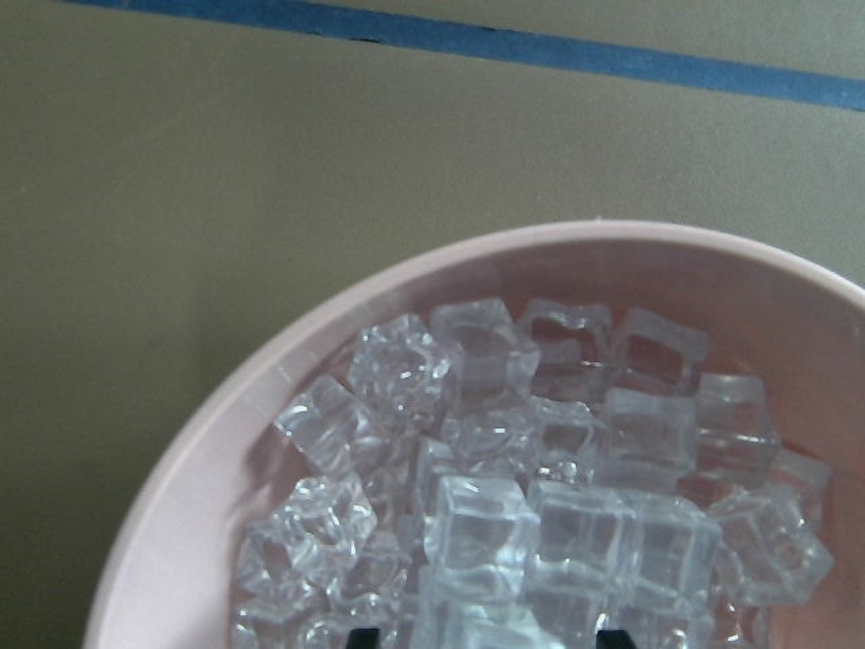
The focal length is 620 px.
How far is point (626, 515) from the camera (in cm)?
16.3
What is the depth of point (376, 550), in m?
0.168
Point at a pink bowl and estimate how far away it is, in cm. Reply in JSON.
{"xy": [781, 318], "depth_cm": 13.9}
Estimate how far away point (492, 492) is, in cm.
16.3
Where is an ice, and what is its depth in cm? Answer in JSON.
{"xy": [773, 561], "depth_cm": 16.6}
